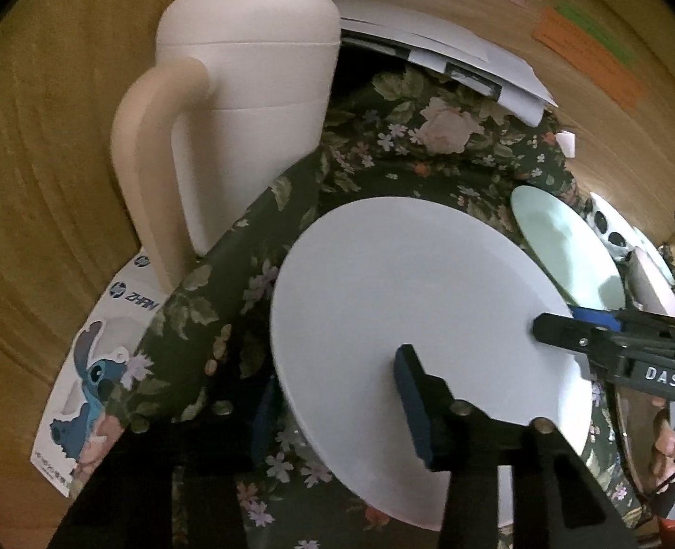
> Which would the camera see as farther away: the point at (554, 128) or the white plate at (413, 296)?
The point at (554, 128)
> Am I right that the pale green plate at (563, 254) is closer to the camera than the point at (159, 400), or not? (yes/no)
No
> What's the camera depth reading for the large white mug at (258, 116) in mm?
About 92 millimeters
